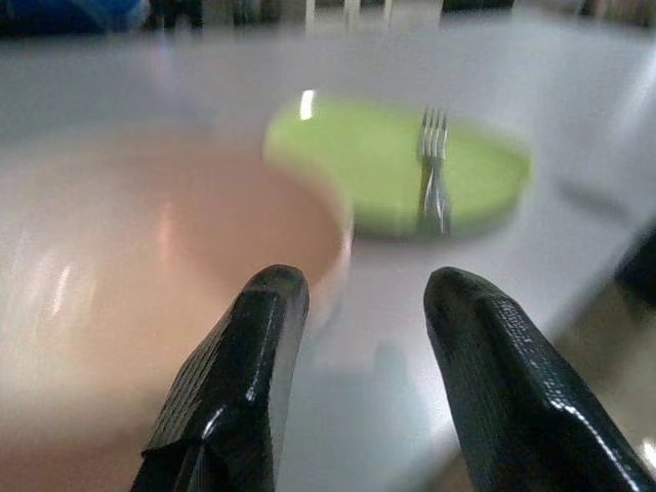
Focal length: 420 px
(1) Kindly provide the distance between point (438, 151) and point (260, 353). Use millimetres.
Solution: Best guess: 317 millimeters.
(2) how far point (165, 304) from point (501, 236)
Use millimetres.
Solution: ~201 millimeters
(3) Camera-to-point (165, 304) range in millimetres?
Solution: 190 millimeters or so.
(4) What's the length of the vector from point (604, 329) to point (595, 202) in millimetres?
Solution: Looks like 120 millimeters.
(5) Along the viewing direction, how far away is point (291, 334) in millimetres?
Solution: 82 millimeters from the camera.
